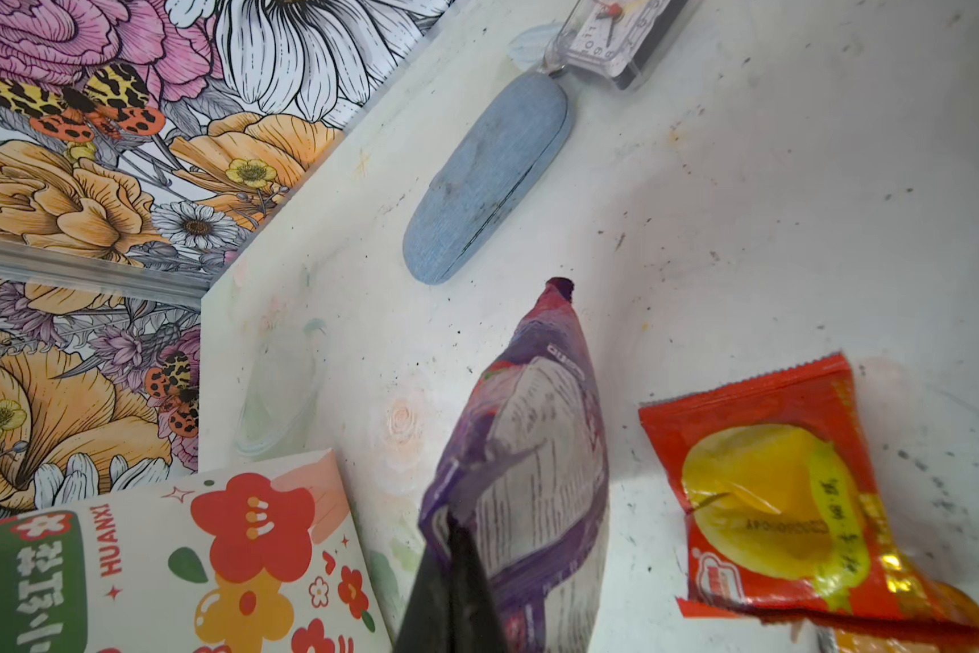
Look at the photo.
The estimated width of the grey-blue case seen at (514, 139) is 61 mm.
The red-yellow packet seen at (761, 445) is at a depth of 163 mm.
The distance from the grey-blue case seen at (514, 139) to the red-yellow packet seen at (761, 445) is 204 mm.
